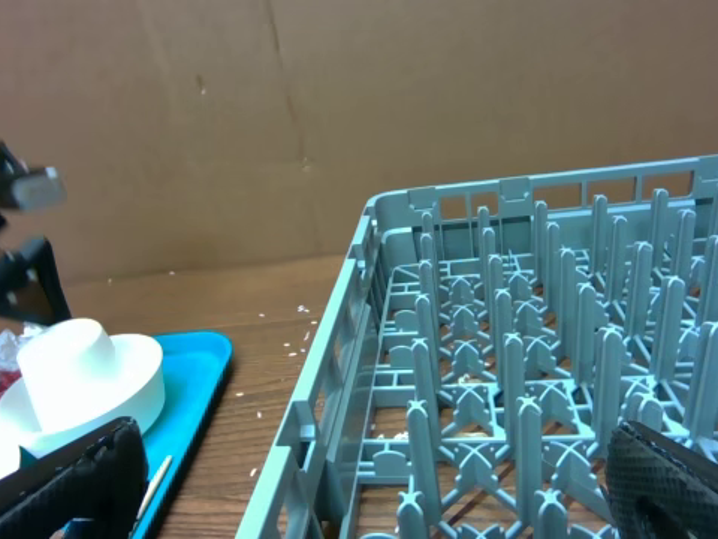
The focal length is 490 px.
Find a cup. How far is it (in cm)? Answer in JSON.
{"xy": [87, 376], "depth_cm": 35.7}
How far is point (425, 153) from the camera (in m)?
0.58
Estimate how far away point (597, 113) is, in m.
0.55
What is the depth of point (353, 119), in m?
0.57
